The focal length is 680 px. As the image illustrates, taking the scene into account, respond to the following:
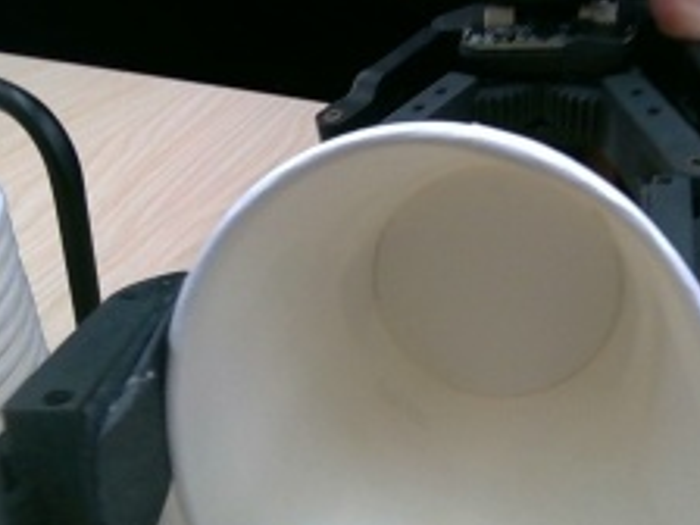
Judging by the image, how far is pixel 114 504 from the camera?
0.068 metres

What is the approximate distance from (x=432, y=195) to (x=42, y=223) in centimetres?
30.0

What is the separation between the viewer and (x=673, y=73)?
18.9cm

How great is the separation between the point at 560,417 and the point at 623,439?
0.018 metres

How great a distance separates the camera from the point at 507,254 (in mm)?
109

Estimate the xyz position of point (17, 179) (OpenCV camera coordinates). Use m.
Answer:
(-0.193, -0.048, 0.396)

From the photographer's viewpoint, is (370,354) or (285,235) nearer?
(285,235)

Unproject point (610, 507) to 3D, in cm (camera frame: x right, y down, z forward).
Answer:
(3.4, 3.2, 8.6)

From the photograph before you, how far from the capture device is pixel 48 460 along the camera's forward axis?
6.4 centimetres

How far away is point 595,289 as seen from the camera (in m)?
0.106

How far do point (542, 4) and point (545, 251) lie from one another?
0.387 feet

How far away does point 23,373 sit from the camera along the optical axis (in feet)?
0.472

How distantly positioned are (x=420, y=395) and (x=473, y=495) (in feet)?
0.080

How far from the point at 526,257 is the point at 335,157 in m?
0.049

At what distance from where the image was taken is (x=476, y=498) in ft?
0.323

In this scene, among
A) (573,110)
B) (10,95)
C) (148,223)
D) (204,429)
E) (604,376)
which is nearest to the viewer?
(204,429)

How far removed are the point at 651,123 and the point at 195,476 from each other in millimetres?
136

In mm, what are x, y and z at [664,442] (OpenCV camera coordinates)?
(39, 22, 82)

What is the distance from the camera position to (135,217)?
0.366m

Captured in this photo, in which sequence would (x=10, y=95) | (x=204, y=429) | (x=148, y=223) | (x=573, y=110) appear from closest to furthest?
(x=204, y=429) < (x=10, y=95) < (x=573, y=110) < (x=148, y=223)

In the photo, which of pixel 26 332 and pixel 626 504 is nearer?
pixel 626 504

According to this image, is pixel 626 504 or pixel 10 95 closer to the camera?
pixel 626 504

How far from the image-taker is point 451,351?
122 mm
